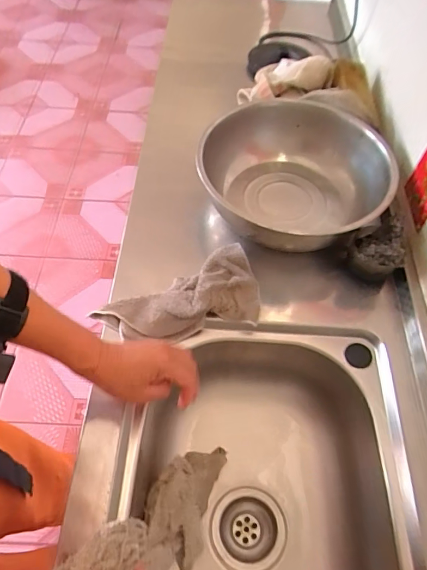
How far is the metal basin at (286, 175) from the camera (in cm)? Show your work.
Edge pixels: (196, 171), (399, 171)
Actual size ≈ 33.6 cm
Apparent size = 399 - 196 = 203 px
Focal length ≈ 420 px
Distance from the camera = focal length * actual size / apparent size = 420 * 33.6 / 203 = 69.5 cm
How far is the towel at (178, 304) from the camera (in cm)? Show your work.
Edge pixels: (94, 319), (241, 245)
Actual size ≈ 24.2 cm
Apparent size = sqrt((241 - 94)^2 + (319 - 245)^2) = 165 px
Distance from the camera = focal length * actual size / apparent size = 420 * 24.2 / 165 = 61.6 cm
